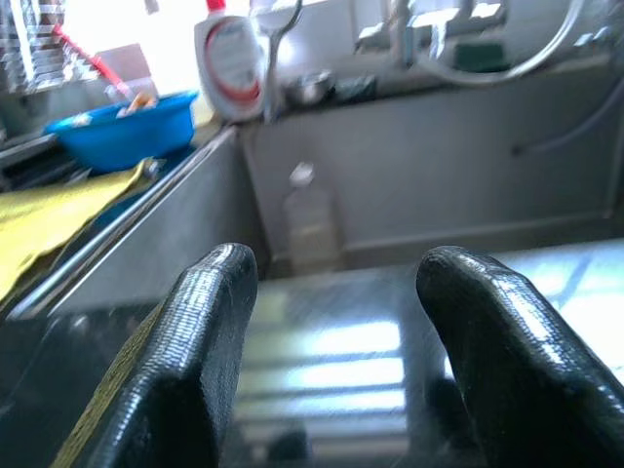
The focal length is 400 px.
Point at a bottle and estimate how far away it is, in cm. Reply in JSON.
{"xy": [315, 246], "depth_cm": 54.4}
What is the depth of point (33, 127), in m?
0.503
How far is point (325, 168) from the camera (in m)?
0.566
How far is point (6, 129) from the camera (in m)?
0.474
